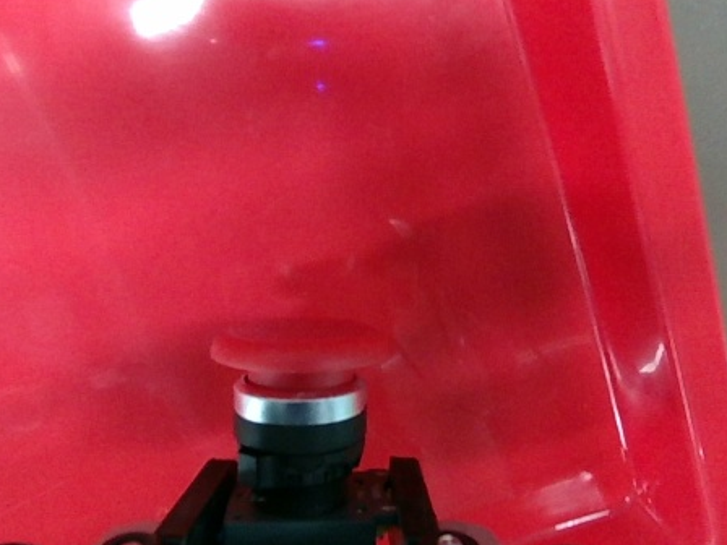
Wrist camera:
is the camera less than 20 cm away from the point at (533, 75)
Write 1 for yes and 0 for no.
1

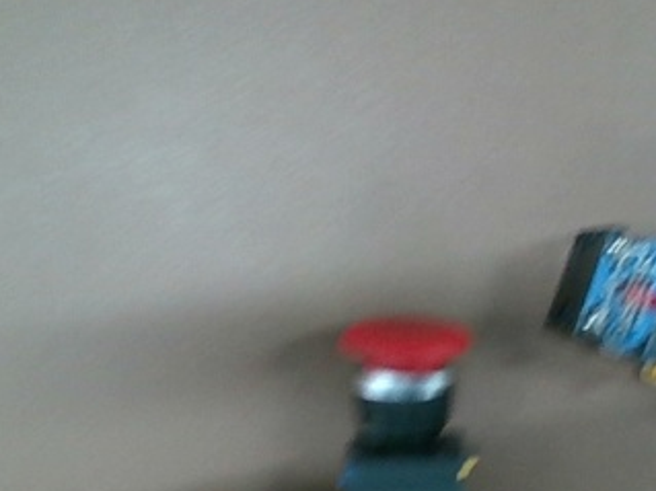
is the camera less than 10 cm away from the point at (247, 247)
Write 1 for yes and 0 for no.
0

